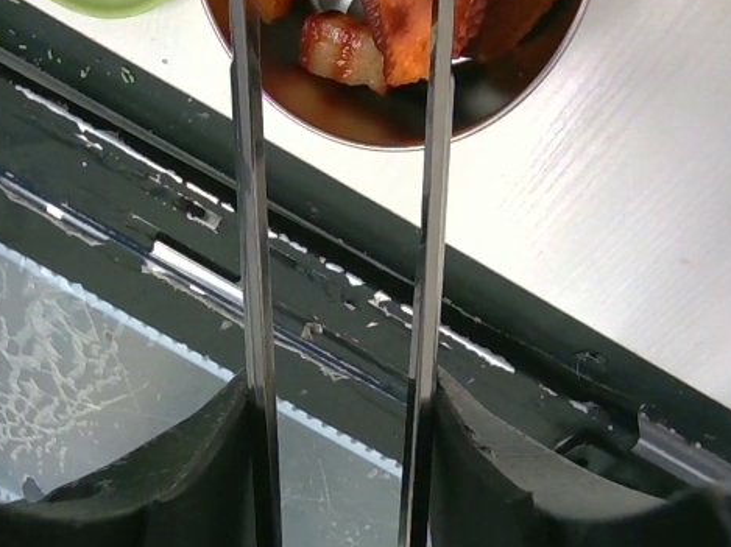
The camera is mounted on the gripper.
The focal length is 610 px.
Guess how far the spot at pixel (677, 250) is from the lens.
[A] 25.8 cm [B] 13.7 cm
A
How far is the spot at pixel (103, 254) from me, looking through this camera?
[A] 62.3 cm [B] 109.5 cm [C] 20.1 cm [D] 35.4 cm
D
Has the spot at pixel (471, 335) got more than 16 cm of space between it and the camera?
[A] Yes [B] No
A
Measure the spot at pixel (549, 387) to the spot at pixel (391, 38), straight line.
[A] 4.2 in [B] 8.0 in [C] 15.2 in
B
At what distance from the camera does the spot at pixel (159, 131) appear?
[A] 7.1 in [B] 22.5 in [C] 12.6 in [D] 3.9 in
C
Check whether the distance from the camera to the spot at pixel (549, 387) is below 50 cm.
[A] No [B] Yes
B
